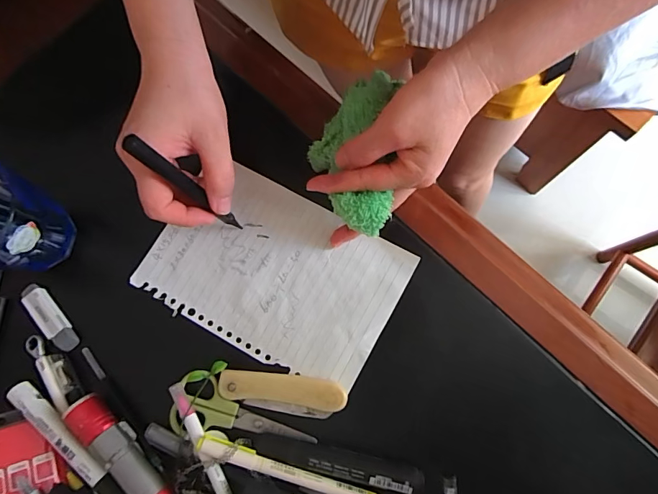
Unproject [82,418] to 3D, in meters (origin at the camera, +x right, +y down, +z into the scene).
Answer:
(-0.182, 0.127, 0.311)

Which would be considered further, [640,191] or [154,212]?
[640,191]

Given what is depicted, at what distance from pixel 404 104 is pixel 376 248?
127mm

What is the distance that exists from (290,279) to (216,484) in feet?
0.534

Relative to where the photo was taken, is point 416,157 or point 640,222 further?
point 640,222

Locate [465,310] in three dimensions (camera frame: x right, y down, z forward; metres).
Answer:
(0.113, 0.053, 0.345)

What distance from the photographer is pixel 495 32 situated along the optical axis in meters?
0.261

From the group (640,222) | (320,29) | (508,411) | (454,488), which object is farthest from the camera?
(640,222)

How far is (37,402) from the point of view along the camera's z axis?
326mm

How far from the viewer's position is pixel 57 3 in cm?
44.6

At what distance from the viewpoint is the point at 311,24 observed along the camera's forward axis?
1.746ft

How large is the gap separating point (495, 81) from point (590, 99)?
58.9 cm

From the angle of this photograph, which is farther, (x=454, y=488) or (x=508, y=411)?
(x=508, y=411)

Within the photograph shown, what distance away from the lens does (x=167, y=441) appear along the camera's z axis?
1.067 ft

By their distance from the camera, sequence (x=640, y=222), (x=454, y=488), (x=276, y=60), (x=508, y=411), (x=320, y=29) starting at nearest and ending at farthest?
(x=454, y=488), (x=508, y=411), (x=276, y=60), (x=320, y=29), (x=640, y=222)

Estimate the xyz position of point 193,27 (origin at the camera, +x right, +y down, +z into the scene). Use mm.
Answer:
(-95, -154, 297)

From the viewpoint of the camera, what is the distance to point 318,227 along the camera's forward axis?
368mm

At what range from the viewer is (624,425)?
12.50 inches

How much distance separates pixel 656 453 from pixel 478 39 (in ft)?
1.076

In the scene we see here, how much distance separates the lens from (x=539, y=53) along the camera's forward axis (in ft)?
0.841

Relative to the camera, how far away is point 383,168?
0.994ft

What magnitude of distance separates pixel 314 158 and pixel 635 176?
1401 mm

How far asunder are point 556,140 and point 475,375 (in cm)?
79.3
